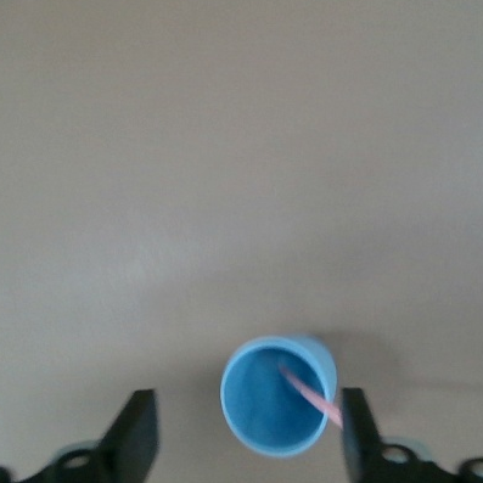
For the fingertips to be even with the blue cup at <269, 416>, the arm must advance 19cm.
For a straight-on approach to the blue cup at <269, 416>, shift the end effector 0cm right and 10cm down.
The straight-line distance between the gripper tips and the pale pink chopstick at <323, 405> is 17cm.
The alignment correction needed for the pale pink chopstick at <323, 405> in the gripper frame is 4cm right and 7cm down.
